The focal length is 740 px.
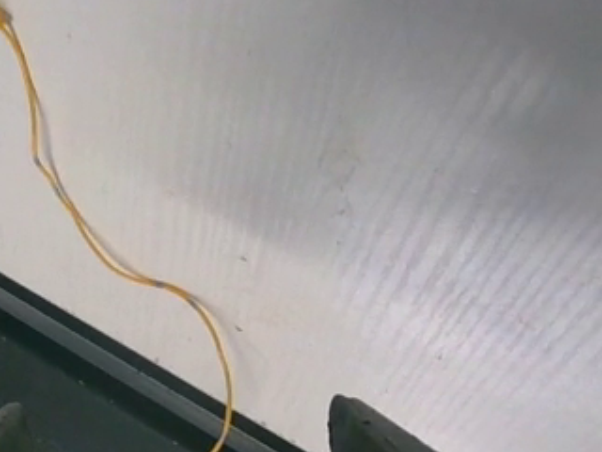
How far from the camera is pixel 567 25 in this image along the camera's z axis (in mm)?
145

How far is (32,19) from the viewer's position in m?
0.197

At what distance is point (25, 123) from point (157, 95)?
5.4cm

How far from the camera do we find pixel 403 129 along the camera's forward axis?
17.0cm

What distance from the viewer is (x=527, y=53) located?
0.494 ft

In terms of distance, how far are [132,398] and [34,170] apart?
10.2cm

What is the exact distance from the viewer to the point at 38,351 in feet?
0.957

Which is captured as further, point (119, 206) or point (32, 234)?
point (32, 234)

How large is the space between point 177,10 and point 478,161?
0.077 meters

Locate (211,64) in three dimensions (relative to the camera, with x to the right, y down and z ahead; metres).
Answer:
(-0.022, -0.038, 0.181)

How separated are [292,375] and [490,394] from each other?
0.061 metres

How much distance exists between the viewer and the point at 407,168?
0.174 m

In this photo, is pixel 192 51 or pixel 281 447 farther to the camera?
pixel 281 447

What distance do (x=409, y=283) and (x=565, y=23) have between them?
7.1 cm

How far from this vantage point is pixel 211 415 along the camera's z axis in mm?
263

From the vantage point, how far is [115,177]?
0.216 m

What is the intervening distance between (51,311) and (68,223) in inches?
2.08

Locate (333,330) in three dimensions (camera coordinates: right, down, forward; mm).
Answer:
(9, 30, 212)

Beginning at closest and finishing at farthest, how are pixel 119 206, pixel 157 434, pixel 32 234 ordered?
pixel 119 206
pixel 32 234
pixel 157 434

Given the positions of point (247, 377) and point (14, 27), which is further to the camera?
point (247, 377)

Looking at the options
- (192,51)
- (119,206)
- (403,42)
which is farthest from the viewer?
(119,206)

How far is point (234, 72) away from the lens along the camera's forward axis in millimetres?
180

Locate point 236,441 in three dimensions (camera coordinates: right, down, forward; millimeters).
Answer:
(-24, 80, 266)
